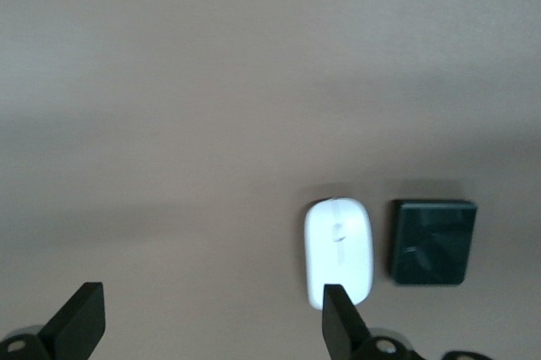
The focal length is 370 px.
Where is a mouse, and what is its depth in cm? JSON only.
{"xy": [338, 251], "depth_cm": 33.4}
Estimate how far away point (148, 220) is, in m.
0.35
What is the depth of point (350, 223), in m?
0.33
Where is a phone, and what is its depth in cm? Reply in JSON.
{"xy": [432, 242], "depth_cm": 34.8}
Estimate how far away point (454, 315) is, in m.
0.38
